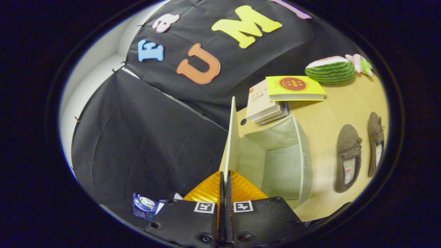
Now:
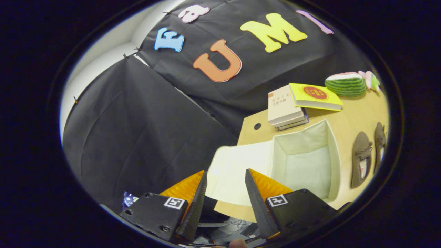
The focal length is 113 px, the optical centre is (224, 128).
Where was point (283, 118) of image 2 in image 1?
[259, 114]
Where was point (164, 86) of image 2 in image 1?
[155, 94]
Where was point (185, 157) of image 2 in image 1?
[184, 157]
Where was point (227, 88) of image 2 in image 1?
[211, 88]
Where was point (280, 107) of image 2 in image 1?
[257, 103]
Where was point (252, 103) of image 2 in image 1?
[239, 99]
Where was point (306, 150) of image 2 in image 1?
[283, 145]
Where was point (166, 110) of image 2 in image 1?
[160, 117]
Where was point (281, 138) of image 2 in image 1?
[253, 136]
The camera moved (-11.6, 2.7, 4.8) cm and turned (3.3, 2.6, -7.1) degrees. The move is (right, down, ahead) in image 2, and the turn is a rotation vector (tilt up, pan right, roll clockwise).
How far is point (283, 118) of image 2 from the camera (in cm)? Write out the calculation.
Same point in image 1: (259, 114)
Lens distortion: too large to triangulate
Depth ≈ 45.7 cm
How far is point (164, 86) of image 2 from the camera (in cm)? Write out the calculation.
Same point in image 1: (155, 94)
Lens distortion: too large to triangulate
Depth ≈ 77.1 cm
